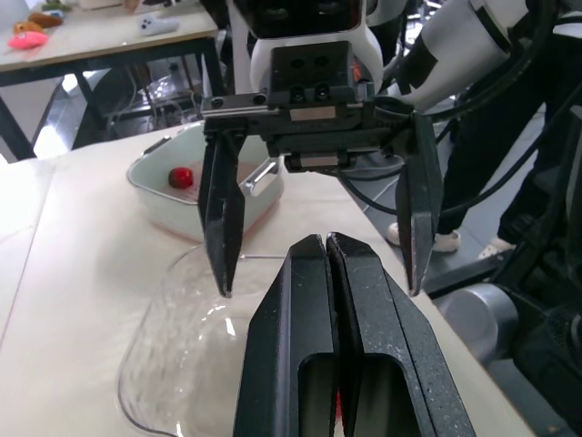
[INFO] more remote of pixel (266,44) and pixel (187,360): pixel (187,360)
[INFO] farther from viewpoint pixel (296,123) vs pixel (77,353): pixel (77,353)
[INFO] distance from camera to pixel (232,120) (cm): 15.7
